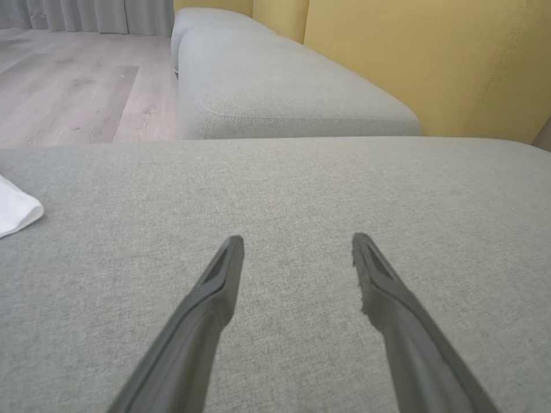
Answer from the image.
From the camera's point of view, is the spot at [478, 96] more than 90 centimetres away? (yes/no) No
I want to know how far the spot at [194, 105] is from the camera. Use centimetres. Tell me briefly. Roughly 60.5 centimetres from the viewpoint.
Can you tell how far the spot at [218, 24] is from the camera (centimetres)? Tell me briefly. 150.0 centimetres.
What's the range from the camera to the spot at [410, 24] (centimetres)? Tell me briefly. The depth is 76.7 centimetres.
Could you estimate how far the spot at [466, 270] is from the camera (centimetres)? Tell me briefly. It's 19.8 centimetres away.
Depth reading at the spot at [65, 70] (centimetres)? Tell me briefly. I'd say 184.5 centimetres.
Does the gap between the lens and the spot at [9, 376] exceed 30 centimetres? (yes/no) No
